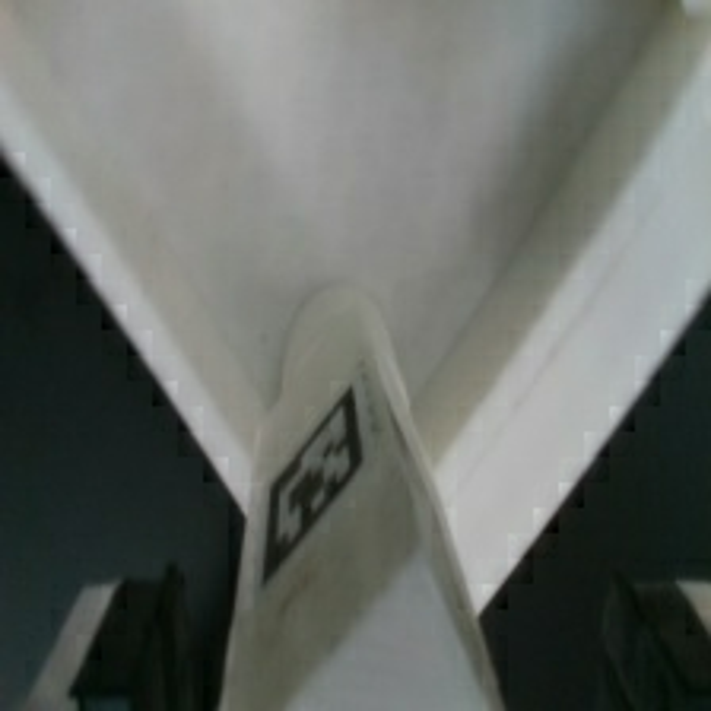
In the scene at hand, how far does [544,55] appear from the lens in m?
0.140

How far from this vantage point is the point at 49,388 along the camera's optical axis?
0.142 meters

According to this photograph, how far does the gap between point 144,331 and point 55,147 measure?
0.029 meters

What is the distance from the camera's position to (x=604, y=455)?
0.164 m

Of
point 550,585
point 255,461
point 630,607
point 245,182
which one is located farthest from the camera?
point 550,585

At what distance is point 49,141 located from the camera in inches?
4.29

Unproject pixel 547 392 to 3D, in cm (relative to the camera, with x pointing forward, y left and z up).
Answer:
(12.7, -4.7, -0.6)

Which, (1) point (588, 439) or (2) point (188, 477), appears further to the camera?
(2) point (188, 477)

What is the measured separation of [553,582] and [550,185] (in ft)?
0.249

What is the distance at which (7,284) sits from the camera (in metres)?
0.136

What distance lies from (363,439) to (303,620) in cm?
2.2

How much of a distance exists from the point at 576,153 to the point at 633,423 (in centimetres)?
5.5

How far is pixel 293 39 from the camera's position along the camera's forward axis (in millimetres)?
132

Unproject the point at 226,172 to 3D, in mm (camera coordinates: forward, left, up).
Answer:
(136, 36, 27)

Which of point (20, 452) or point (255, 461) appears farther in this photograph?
point (20, 452)

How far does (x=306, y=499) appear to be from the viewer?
85 mm

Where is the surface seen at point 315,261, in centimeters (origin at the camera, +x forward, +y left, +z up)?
(14.3, 1.3, 1.4)

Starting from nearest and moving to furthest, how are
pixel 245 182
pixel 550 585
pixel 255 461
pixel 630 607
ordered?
pixel 630 607 → pixel 255 461 → pixel 245 182 → pixel 550 585

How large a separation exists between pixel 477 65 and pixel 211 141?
7.3 centimetres

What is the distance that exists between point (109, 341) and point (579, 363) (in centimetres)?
12.6

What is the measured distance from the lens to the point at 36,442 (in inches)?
5.69

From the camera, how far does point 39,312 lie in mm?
138

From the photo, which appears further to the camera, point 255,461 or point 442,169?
point 442,169
